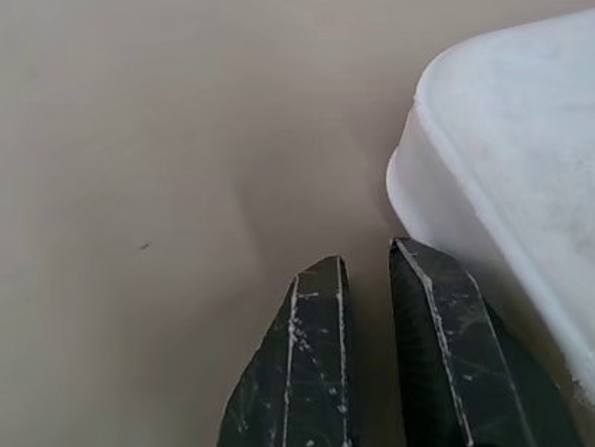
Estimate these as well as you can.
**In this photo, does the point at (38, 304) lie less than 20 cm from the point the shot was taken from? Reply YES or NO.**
YES.

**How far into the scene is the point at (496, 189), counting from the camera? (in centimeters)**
8.3 cm.

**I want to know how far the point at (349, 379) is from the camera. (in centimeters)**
6.3 cm.

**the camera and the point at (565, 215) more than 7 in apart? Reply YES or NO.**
NO.

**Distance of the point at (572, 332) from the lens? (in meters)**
0.069 m.

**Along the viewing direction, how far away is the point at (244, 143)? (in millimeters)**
119 mm.

